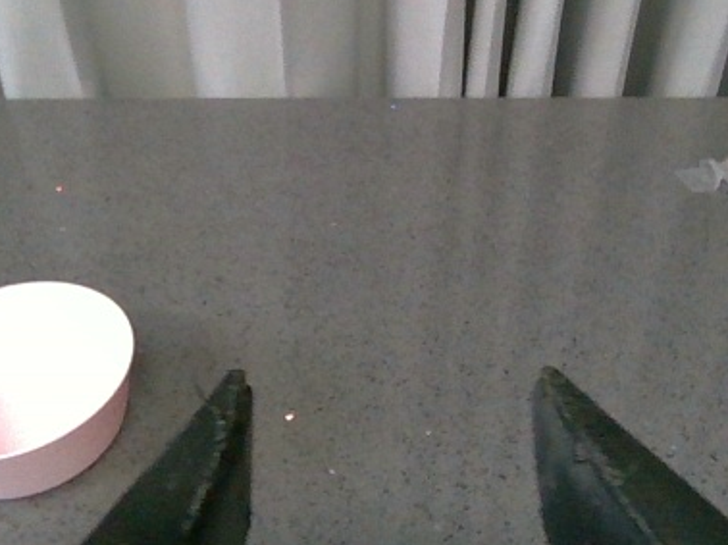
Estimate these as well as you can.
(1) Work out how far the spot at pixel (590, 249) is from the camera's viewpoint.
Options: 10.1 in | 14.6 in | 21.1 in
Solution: 21.1 in
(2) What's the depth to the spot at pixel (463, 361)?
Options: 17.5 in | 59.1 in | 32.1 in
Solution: 17.5 in
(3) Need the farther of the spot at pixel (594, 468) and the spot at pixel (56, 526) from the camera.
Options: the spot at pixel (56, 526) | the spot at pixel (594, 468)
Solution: the spot at pixel (56, 526)
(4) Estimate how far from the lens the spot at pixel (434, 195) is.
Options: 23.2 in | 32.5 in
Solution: 23.2 in
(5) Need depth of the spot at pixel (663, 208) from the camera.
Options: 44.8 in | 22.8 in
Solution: 22.8 in
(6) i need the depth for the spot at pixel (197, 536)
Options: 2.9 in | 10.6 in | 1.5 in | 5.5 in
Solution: 2.9 in
